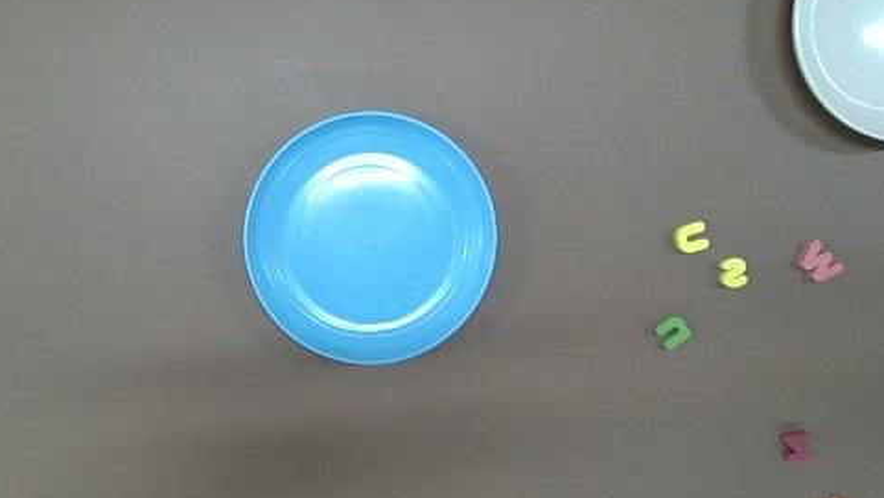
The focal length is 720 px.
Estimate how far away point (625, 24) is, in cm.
56.7
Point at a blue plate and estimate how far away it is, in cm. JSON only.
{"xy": [372, 218], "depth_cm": 57.4}
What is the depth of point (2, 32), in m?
0.561
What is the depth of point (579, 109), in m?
0.574
